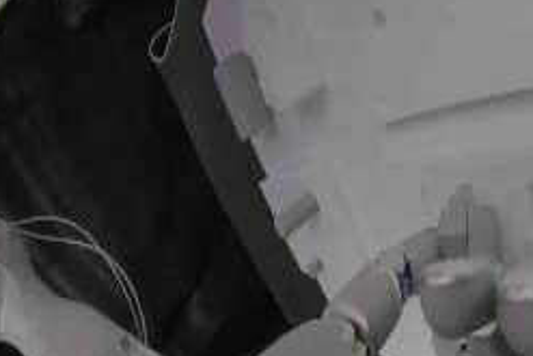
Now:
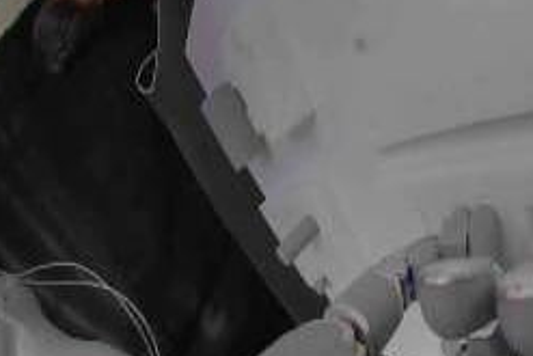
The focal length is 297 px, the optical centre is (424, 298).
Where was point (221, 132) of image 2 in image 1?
[230, 99]
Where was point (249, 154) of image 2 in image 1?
[255, 127]
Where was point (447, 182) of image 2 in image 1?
[452, 158]
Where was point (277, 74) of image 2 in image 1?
[292, 43]
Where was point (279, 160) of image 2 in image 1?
[284, 135]
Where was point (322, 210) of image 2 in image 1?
[323, 187]
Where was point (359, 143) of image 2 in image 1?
[367, 118]
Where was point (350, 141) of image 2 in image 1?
[358, 115]
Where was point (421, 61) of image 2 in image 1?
[436, 36]
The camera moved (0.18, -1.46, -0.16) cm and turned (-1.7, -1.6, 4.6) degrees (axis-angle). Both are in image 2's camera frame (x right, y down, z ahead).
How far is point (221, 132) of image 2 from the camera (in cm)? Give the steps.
In image 1: (230, 99)
Lens distortion: too large to triangulate
Depth ≈ 18.9 cm
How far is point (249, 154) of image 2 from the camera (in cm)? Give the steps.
In image 1: (255, 127)
Lens distortion: too large to triangulate
Depth ≈ 20.8 cm
